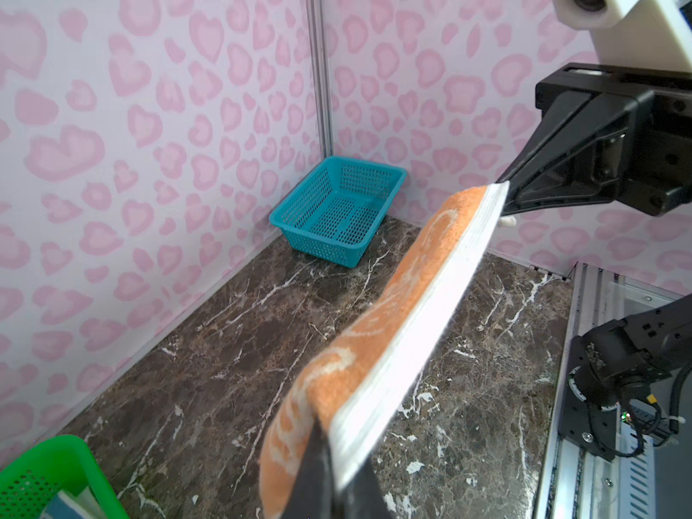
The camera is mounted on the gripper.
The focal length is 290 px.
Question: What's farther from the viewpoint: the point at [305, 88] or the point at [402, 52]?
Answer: the point at [305, 88]

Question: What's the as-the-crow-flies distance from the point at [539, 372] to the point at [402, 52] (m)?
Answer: 0.692 metres

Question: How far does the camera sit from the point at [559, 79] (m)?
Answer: 0.204 metres

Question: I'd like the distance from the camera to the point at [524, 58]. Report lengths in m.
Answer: 0.574 metres

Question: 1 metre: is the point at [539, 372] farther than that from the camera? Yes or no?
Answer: no

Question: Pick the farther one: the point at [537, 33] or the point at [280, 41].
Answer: the point at [280, 41]

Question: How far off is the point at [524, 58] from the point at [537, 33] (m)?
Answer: 0.038 metres

